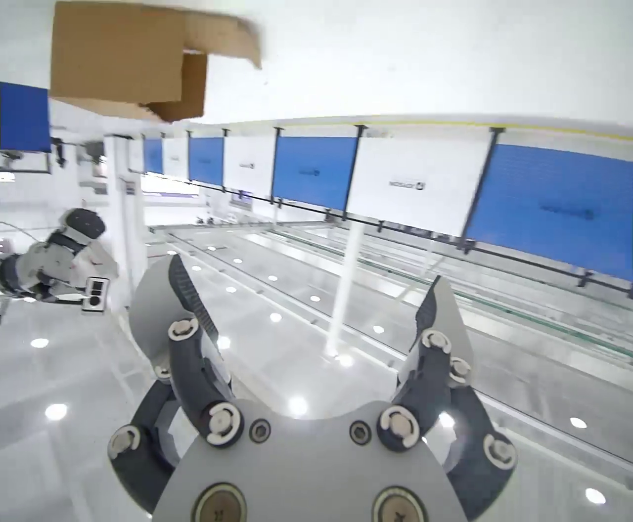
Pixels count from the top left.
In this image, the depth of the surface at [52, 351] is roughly 468.6 centimeters.
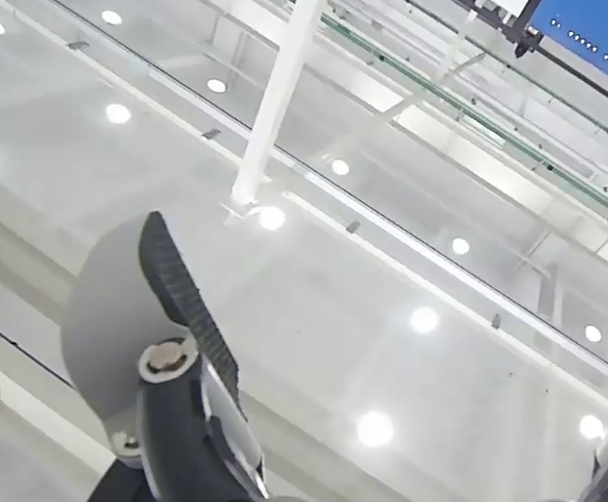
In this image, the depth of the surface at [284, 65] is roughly 352.5 centimeters.
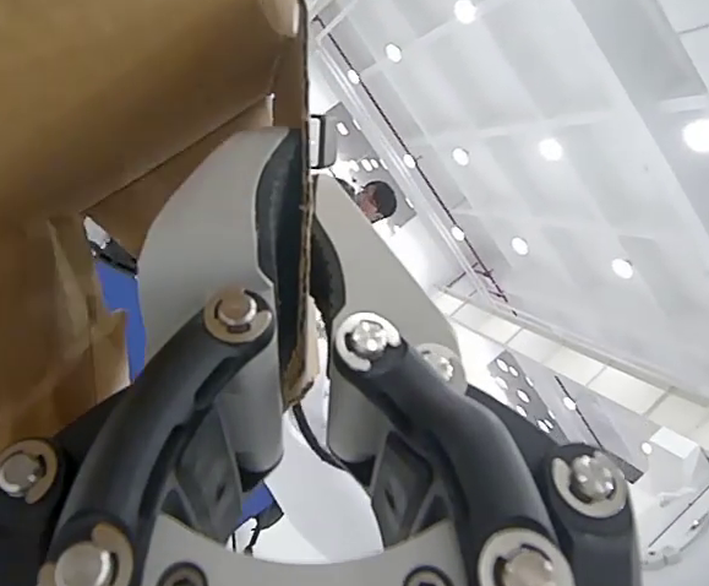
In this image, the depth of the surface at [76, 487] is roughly 7.2 centimeters.
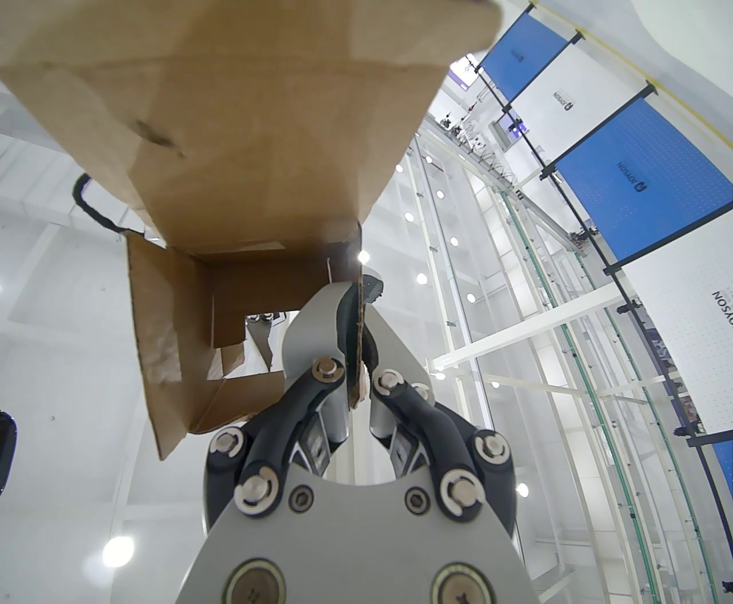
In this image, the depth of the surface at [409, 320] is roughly 497.5 centimeters.
